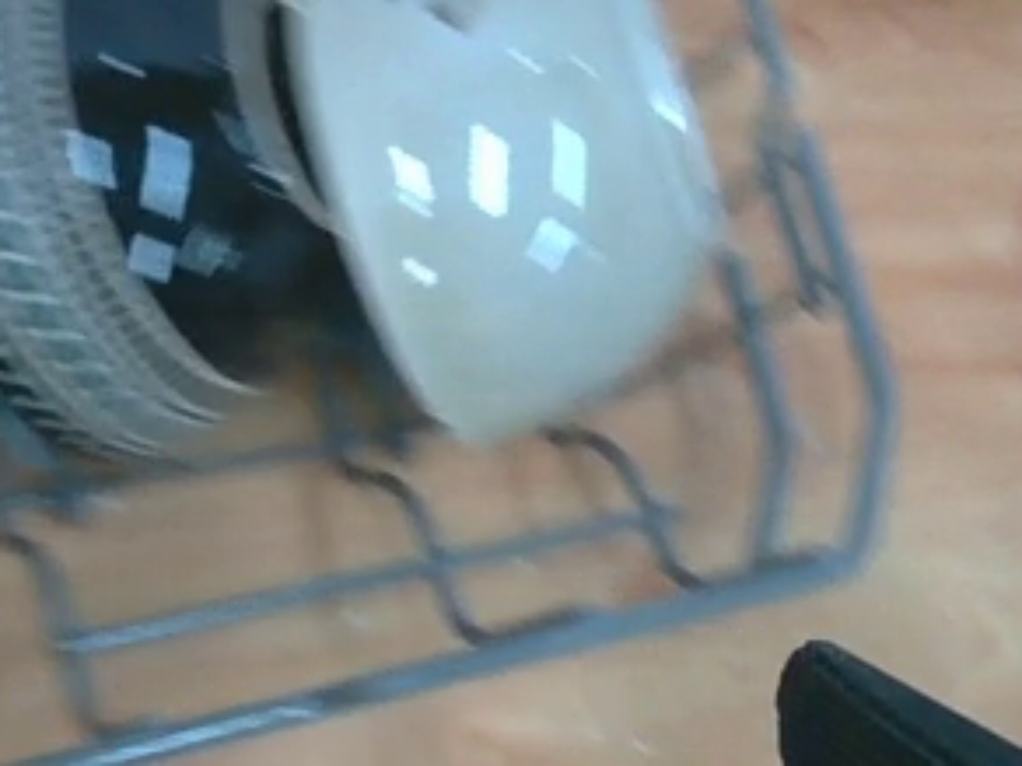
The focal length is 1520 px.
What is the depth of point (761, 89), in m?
0.45
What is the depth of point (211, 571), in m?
0.35
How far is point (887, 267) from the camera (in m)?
0.45
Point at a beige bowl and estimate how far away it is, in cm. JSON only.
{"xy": [502, 131], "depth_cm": 28.5}
